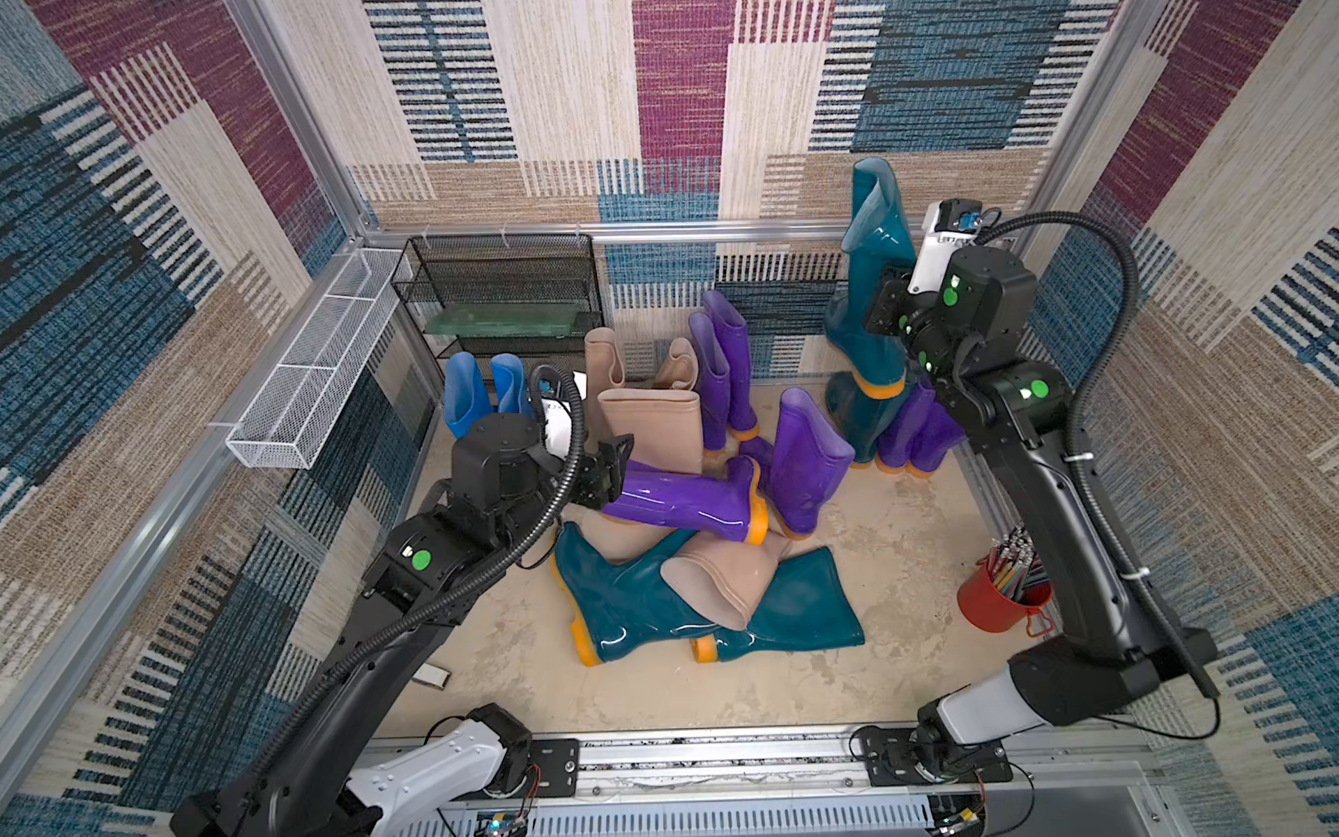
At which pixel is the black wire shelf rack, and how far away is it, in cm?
(535, 298), 109.5 cm
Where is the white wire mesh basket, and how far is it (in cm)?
(289, 417), 72.3 cm
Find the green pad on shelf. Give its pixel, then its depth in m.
(464, 319), 1.000 m
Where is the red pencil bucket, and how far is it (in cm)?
(977, 593), 91.6 cm
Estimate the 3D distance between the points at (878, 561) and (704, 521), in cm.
38.3
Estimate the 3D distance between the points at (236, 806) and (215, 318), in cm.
55.7
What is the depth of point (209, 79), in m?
0.66
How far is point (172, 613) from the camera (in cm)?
59.7
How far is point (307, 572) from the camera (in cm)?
81.8
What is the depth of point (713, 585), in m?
0.76
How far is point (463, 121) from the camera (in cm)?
81.5
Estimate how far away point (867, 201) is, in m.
0.60
